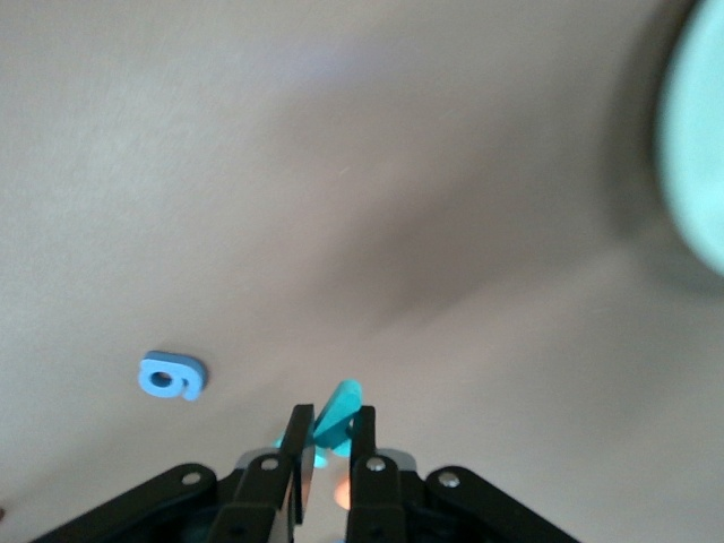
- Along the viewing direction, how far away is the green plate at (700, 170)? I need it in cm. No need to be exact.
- Estimated at 22 centimetres.
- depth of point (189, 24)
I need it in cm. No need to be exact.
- Roughly 18 centimetres from the viewpoint.
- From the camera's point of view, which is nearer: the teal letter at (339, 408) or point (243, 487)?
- Point (243, 487), I think.
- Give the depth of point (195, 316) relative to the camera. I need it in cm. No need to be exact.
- Point (195, 316) sits about 23 centimetres away.
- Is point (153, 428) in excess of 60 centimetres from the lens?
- no
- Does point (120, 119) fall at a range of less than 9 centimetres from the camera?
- no
